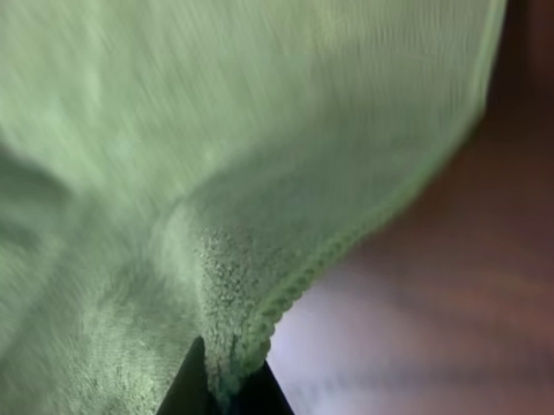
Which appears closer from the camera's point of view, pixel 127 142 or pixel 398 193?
pixel 398 193

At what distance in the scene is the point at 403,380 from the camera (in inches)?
6.90

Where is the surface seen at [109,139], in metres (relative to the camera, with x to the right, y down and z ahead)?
(-0.078, -0.032, 0.195)

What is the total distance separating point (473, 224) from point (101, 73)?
165mm

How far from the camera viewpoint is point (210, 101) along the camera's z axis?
0.589 ft

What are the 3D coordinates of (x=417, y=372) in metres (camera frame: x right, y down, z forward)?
(0.052, 0.062, 0.173)

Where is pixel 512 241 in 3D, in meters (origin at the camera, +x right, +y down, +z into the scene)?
(0.079, 0.012, 0.159)

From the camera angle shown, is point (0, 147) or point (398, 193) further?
point (0, 147)

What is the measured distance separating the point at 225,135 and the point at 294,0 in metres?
0.057

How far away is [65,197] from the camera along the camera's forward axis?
205mm

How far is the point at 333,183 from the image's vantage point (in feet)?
0.515

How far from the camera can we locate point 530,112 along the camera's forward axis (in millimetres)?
153

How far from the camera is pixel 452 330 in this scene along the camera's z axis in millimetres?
168

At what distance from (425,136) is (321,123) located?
0.119 ft

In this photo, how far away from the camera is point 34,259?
20.1 cm

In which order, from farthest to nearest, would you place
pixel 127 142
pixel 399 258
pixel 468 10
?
pixel 127 142 > pixel 399 258 > pixel 468 10

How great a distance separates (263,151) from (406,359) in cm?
9.6

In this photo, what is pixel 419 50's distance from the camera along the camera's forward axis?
0.156 metres

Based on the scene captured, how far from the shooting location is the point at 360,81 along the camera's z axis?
0.536 feet

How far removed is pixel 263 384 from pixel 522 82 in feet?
0.440

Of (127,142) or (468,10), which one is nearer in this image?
(468,10)

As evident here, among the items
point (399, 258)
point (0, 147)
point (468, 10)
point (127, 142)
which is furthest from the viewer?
point (0, 147)

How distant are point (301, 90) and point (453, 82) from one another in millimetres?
52
